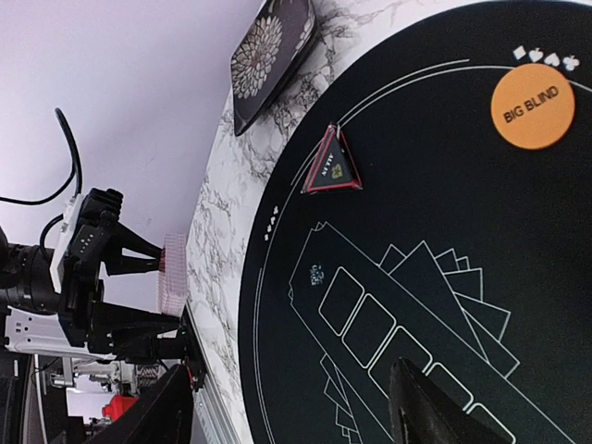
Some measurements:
how far past the point at (x=437, y=302) is the point at (x=228, y=396), depth-wise
Tell me briefly.
22.5 cm more distance.

How far from the camera would you say the point at (x=143, y=320) is? Tell me briefly.
Around 22.8 cm.

Taking 5 cm as the threshold, is the point at (x=547, y=150) beyond it from the camera?
yep

Tell which is farther away: the point at (x=184, y=405) or the point at (x=145, y=62). Answer in a sentence.
The point at (x=145, y=62) is farther.

